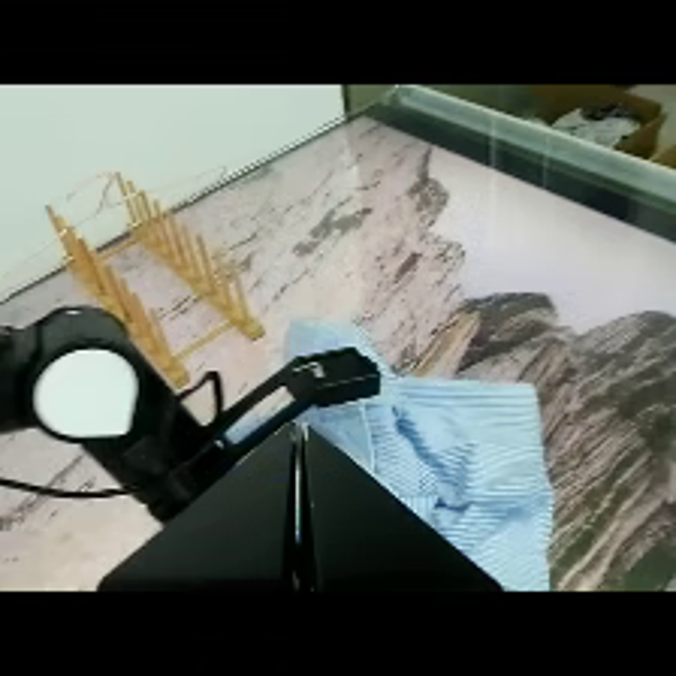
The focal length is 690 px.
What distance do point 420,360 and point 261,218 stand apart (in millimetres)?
434

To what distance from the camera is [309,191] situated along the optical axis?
3.713 ft

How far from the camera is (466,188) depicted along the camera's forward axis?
1049 mm

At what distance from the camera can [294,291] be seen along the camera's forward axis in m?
0.930

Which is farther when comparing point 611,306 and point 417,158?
point 417,158

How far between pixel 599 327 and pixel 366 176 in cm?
50.6

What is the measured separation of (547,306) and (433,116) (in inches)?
23.47

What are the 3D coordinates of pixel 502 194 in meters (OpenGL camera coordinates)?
(0.308, 0.265, -1.018)

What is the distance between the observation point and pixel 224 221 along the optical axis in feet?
3.637

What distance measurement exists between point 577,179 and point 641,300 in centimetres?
29.7

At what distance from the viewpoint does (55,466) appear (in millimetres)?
756

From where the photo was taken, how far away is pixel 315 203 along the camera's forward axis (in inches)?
43.25

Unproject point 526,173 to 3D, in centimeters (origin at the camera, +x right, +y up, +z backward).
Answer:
(35.3, 30.5, -104.8)

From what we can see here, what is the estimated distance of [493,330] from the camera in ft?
2.616

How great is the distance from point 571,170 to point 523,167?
7.1 cm

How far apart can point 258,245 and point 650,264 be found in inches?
20.66

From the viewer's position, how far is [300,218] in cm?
107.2

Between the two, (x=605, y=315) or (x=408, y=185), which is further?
(x=408, y=185)

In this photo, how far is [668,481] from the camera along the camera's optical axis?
1.987ft

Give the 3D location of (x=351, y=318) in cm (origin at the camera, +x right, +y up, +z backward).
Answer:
(7.3, 7.1, -86.2)

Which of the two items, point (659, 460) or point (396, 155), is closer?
point (659, 460)
